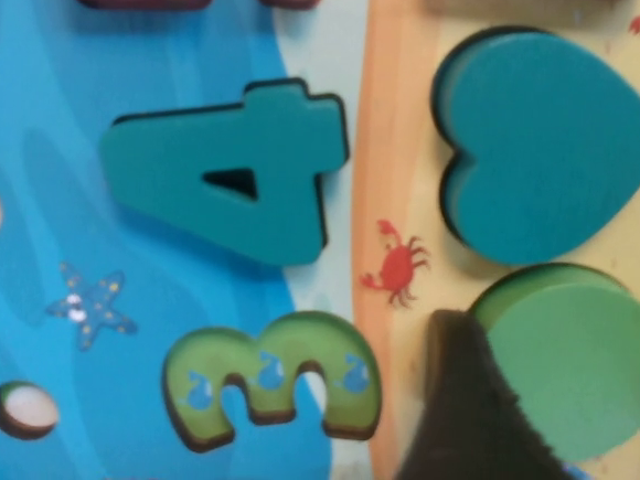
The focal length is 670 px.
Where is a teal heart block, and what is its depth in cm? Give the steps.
Position in the image: (554, 144)
Edges: (443, 62), (606, 225)
Apparent size = √((606 - 443)² + (225 - 62)²) = 231 px
Real size ≈ 3.6 cm
Depth = focal length · real size / apparent size = 670 · 3.6 / 231 = 10.4 cm
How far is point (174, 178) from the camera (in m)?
0.103
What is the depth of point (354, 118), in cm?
10.7
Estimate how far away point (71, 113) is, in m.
0.106
